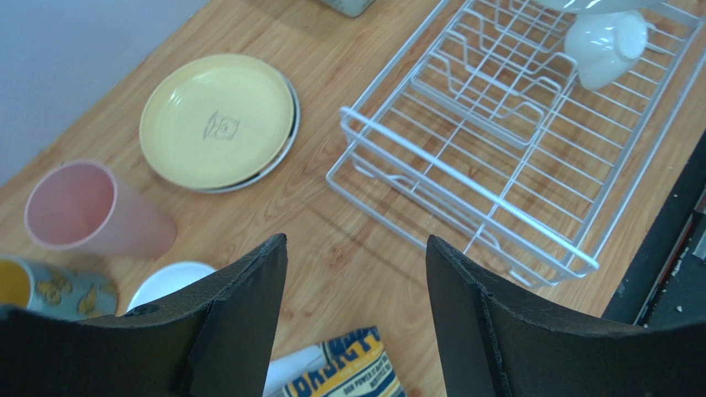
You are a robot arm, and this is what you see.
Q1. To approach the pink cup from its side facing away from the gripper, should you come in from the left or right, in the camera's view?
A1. Left.

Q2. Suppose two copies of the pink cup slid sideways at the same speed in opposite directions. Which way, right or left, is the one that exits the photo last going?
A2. Right.

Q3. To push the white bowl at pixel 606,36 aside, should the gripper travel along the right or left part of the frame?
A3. Right.

